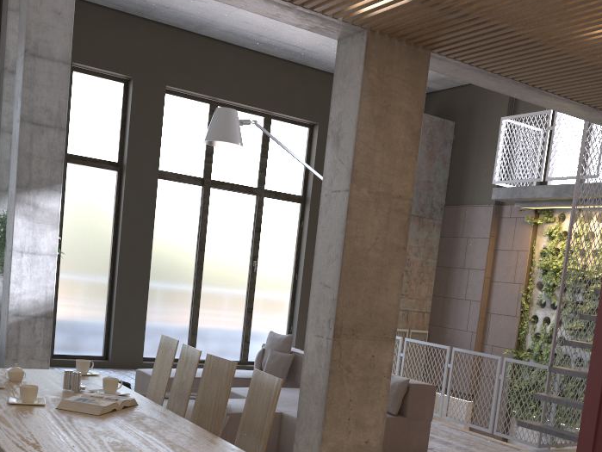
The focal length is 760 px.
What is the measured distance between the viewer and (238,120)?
868 cm

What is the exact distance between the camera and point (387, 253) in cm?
510

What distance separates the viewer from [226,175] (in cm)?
1255

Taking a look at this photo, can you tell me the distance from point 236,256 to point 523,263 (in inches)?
181

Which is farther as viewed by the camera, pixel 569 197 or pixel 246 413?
pixel 569 197

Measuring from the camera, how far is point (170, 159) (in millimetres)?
12069

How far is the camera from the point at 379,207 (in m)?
5.06

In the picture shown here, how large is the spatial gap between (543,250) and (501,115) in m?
2.32

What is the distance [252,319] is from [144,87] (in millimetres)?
4006

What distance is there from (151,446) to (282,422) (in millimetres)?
3611

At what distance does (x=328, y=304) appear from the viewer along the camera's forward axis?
196 inches

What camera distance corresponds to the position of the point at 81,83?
37.4ft

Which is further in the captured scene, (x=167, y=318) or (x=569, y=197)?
(x=167, y=318)

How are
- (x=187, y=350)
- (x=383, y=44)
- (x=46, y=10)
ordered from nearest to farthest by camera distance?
(x=187, y=350)
(x=383, y=44)
(x=46, y=10)

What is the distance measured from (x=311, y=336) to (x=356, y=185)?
104 cm

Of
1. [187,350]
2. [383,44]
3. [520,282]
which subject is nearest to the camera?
[187,350]

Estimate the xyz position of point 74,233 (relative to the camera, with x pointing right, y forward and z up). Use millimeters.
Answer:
(-3301, 11276, -129)

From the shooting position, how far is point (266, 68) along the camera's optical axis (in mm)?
12715

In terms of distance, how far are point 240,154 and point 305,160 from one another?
4.02 feet

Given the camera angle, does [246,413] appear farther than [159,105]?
No

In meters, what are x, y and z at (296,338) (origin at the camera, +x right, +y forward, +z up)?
(-0.08, 13.00, -1.94)

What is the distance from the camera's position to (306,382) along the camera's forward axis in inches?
200

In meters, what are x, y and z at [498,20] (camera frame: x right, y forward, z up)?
(1.13, 4.56, 1.15)
